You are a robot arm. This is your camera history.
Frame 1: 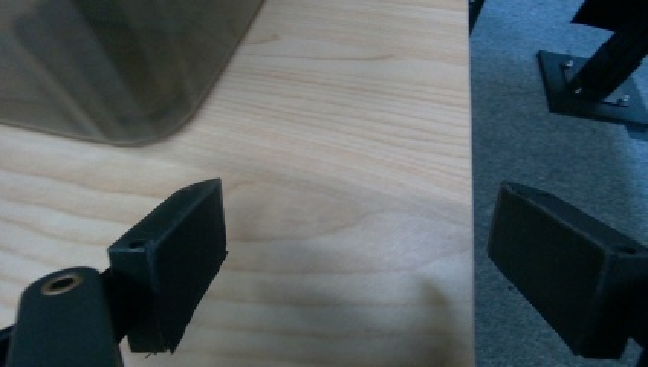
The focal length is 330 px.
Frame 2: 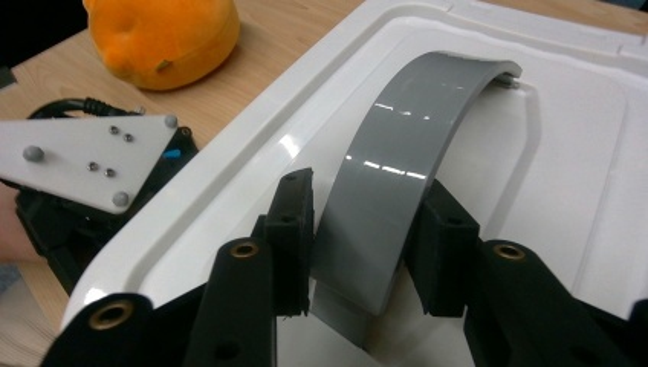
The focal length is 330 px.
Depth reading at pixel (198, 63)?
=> 33.6 cm
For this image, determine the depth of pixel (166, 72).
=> 32.8 cm
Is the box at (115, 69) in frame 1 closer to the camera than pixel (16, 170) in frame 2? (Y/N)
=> Y
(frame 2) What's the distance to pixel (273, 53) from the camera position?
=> 38.5 cm
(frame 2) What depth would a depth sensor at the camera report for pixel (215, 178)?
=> 19.4 cm
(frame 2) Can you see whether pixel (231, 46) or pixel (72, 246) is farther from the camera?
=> Pixel (231, 46)
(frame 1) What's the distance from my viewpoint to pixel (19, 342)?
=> 4.6 cm
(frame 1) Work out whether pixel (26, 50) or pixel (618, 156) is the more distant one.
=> Pixel (618, 156)
